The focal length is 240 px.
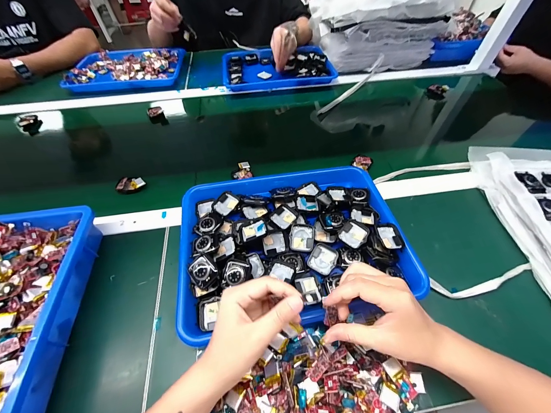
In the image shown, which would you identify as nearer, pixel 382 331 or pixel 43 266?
pixel 382 331

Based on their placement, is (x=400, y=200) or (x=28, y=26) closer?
(x=400, y=200)

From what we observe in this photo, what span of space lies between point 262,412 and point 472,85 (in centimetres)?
98.4

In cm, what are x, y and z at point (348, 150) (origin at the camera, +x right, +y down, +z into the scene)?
(31.6, -24.2, 103.8)

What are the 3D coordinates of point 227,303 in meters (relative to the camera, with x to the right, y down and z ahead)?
(-0.047, 0.094, 0.235)

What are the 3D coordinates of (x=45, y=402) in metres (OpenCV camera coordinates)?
(-0.265, 0.225, 0.277)

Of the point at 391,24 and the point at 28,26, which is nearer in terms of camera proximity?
the point at 391,24

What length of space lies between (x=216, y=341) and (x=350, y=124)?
87.3 centimetres

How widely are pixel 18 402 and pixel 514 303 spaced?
587 millimetres

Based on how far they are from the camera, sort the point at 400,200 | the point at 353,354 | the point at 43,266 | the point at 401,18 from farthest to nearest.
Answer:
the point at 401,18
the point at 400,200
the point at 43,266
the point at 353,354

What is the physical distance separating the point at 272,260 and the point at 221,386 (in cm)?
16.4

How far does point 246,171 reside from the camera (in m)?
0.484

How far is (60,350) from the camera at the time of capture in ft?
0.990

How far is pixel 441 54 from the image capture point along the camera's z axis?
737 millimetres

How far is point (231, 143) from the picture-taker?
110.2 cm

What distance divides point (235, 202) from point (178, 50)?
2.462 feet

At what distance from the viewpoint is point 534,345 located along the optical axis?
302mm

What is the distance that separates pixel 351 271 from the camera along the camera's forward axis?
0.276m

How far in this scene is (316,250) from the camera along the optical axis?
0.362 metres

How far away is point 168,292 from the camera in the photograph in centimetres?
36.2

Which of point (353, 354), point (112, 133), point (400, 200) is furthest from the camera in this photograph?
point (112, 133)

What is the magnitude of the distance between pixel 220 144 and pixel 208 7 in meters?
0.490

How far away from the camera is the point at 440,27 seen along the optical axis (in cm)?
68.7
